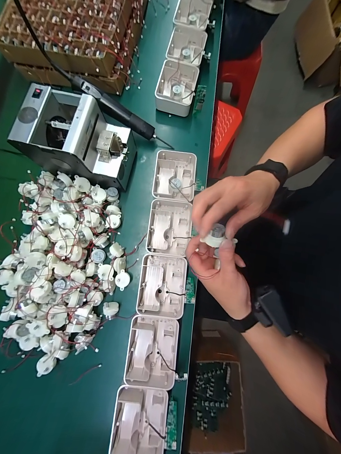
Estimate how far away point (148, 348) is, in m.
0.33
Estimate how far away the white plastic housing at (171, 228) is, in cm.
39.3
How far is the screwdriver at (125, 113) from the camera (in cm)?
40.9
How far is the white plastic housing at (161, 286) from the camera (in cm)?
37.2
